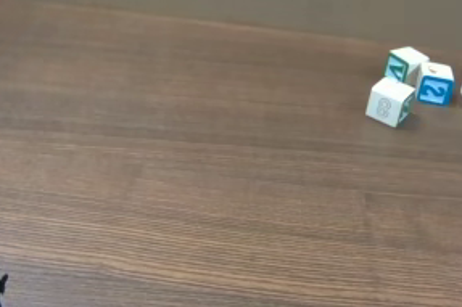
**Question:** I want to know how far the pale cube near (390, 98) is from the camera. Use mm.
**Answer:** Roughly 459 mm from the viewpoint.

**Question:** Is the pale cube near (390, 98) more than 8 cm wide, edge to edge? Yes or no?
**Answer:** No.

